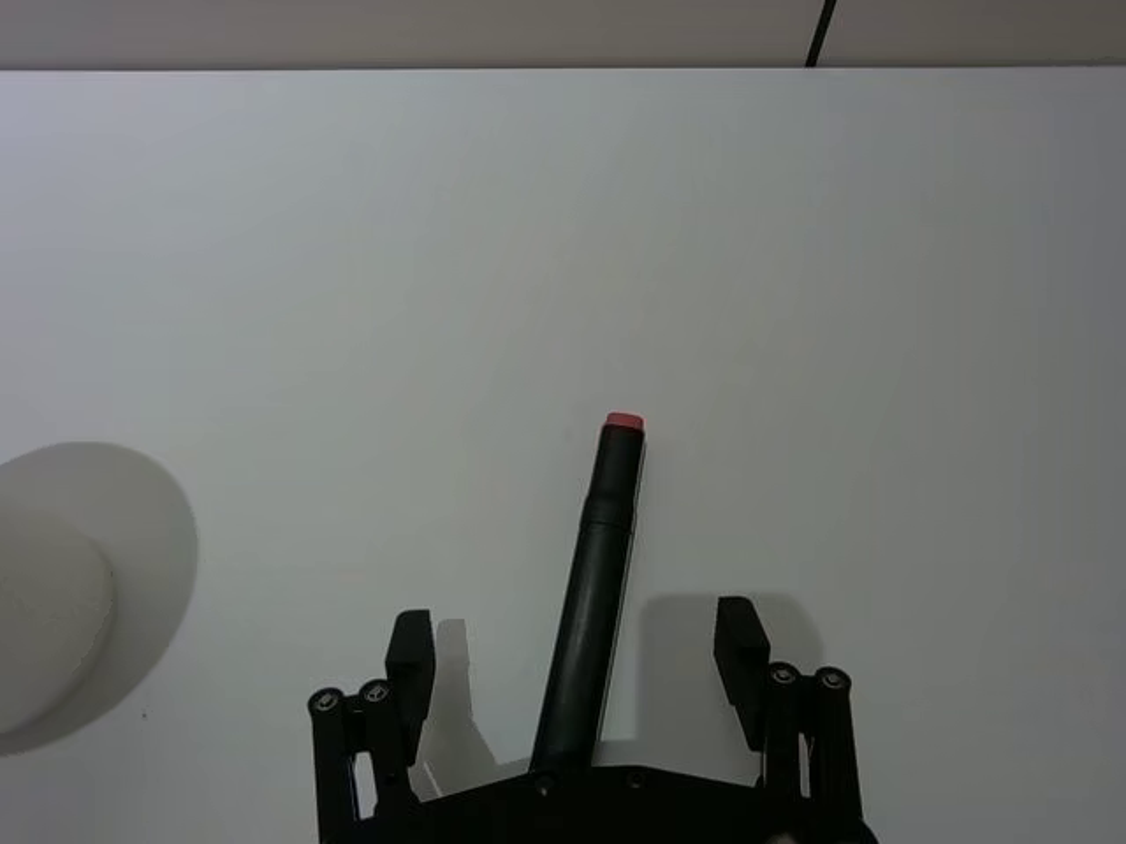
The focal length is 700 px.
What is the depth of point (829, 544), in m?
0.22
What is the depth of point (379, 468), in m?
0.23
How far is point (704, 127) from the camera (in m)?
0.29
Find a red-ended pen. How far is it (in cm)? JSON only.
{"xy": [569, 720], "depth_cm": 18.0}
